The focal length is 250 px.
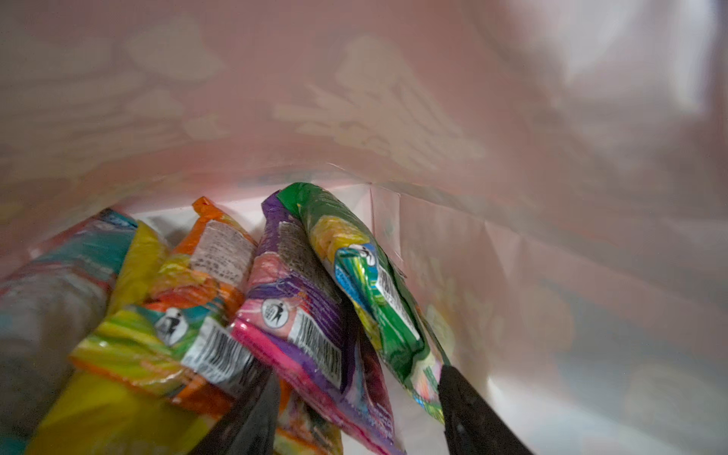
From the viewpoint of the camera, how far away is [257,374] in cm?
10.0

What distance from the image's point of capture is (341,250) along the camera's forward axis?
107mm

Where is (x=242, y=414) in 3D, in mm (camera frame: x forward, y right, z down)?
(72, -33, 46)

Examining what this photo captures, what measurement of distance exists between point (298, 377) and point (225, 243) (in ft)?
0.26

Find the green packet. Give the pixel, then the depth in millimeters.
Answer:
(362, 267), 103 millimeters

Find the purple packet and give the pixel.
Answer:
[300,300]

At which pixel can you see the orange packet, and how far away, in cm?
(212,252), 13.1 cm

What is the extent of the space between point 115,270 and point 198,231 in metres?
0.04

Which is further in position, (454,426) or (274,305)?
(274,305)

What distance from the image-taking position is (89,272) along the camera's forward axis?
127 mm

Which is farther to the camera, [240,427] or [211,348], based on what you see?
[211,348]

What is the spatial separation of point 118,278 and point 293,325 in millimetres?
98

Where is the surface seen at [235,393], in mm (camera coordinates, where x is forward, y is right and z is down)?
(100, -48, 56)

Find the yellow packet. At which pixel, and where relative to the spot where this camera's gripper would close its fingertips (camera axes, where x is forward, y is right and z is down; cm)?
(134,267), offset (3.2, -11.1, -3.8)

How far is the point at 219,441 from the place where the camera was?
0.06 metres

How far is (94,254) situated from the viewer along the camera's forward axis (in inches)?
5.25

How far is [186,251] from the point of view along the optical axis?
0.13m

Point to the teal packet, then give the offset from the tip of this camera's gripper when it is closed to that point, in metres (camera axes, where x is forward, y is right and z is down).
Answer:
[99,252], offset (0.041, -0.137, -0.044)

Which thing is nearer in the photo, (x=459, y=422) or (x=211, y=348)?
(x=459, y=422)

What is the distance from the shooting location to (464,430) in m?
0.07

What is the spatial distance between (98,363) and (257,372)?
2.00 inches

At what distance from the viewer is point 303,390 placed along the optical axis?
4.02 inches
